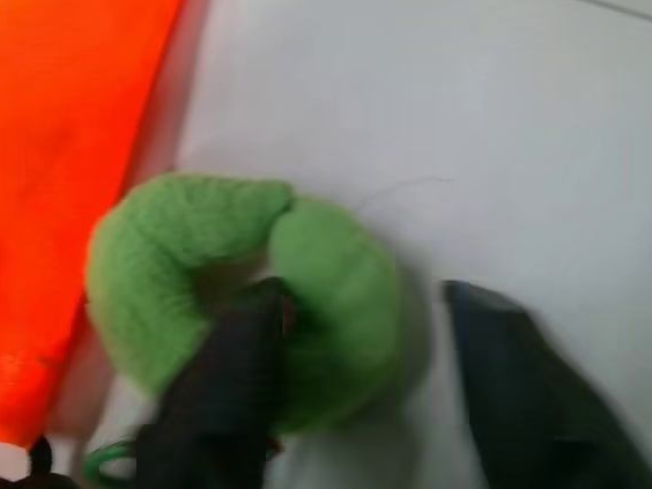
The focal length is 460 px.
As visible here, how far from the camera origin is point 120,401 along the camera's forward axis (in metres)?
0.11

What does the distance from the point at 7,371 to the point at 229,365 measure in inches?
2.76

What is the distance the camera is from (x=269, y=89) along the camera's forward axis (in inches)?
5.93

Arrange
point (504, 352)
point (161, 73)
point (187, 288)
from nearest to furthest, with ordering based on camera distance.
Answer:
point (504, 352), point (187, 288), point (161, 73)

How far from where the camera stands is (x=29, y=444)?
0.325 feet

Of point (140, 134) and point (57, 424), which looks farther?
point (140, 134)

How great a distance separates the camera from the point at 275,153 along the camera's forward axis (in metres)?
0.14

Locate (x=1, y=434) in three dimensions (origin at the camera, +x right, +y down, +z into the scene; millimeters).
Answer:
(-73, 42, 99)

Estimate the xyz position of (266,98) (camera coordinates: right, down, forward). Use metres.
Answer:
(-0.019, -0.047, 0.149)

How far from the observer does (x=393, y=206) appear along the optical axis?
0.12 m

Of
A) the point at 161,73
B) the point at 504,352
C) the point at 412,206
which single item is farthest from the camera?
the point at 161,73

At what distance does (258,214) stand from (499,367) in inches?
2.15

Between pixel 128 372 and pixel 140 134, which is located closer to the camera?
pixel 128 372

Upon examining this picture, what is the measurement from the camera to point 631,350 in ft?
0.32

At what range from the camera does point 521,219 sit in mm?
115

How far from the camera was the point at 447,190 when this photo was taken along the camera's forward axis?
0.12 meters

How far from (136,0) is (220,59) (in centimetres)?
3.6

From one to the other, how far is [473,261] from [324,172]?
47 mm

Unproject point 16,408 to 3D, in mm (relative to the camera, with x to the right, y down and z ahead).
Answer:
(-70, 37, 101)

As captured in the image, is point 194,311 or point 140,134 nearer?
point 194,311

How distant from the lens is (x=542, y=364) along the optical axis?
0.222 ft

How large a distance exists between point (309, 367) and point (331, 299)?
0.045 feet

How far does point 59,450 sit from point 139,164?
3.21 inches
